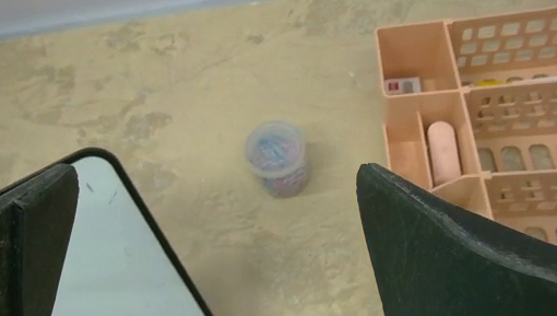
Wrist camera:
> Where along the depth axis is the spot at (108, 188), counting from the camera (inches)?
12.6 in, roughly.
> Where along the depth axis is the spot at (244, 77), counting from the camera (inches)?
22.7 in, roughly.
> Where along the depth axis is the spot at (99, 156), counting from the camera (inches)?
12.2 in, roughly.
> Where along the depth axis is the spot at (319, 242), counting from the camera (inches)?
18.1 in, roughly.
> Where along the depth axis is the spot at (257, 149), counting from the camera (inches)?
18.3 in, roughly.
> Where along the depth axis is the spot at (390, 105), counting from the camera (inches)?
17.0 in, roughly.
